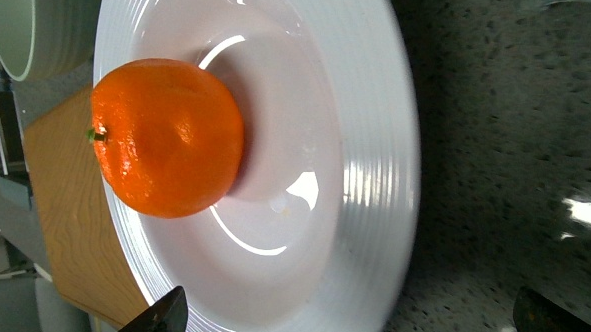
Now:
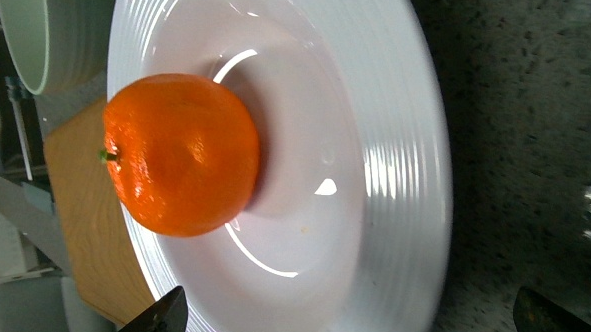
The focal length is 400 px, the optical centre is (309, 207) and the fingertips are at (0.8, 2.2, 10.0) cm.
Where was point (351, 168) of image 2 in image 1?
[330, 156]
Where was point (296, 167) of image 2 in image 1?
[278, 154]
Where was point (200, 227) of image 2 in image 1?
[185, 208]
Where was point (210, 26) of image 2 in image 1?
[199, 13]
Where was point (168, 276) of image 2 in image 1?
[152, 261]
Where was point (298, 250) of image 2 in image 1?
[278, 231]
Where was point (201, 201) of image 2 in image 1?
[187, 181]
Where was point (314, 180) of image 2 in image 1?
[295, 166]
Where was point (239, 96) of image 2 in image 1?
[224, 83]
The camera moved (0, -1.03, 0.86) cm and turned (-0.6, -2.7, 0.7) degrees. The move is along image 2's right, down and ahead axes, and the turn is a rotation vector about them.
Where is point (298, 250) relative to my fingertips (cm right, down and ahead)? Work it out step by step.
In image 1: (278, 231)
Lens distortion: small
Corrected for the turn = (278, 231) rotated by (0.6, 2.7, -0.7) degrees = (297, 227)
Shift in y = 227 - 250 = -23 px
Pixels from centre = 227 - 207 = 20 px
Depth = (focal length * move down - pixels from centre * move ahead) / shift = (400 * (-1.03) - 20 * 0.86) / (-23) = (-412 - 17.2) / (-23) = -429.2 / (-23) = 18.7 cm
Right of the camera = (x - centre x) * depth / focal length = (298 - 309) * 18.7 / 400 = -0.5 cm
Down from the camera = (y - centre y) * depth / focal length = (250 - 207) * 18.7 / 400 = 2.0 cm
Offset = (right, down, depth) - fingertips = (-0.5, 2.0, 18.7) - (0.8, 2.2, 10.0) = (-1.3, -0.2, 8.7) cm
Is that point where the fingertips would close? no
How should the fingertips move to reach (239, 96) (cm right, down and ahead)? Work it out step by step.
In image 1: (224, 83)
Lens distortion: small
Corrected for the turn = (224, 83) rotated by (0.6, 2.7, -0.7) degrees = (242, 80)
Shift in y = 80 - 96 = -16 px
Pixels from centre = 80 - 207 = -127 px
Depth = (focal length * move down - pixels from centre * move ahead) / shift = (400 * (-1.03) - (-127) * 0.86) / (-16) = (-412 - (-109.22)) / (-16) = -302.78 / (-16) = 18.9 cm
Right of the camera = (x - centre x) * depth / focal length = (239 - 309) * 18.9 / 400 = -3.3 cm
Down from the camera = (y - centre y) * depth / focal length = (96 - 207) * 18.9 / 400 = -5.2 cm
Offset = (right, down, depth) - fingertips = (-3.3, -5.2, 18.9) - (0.8, 2.2, 10.0) = (-4.1, -7.4, 8.9) cm
Is that point where the fingertips would close? no
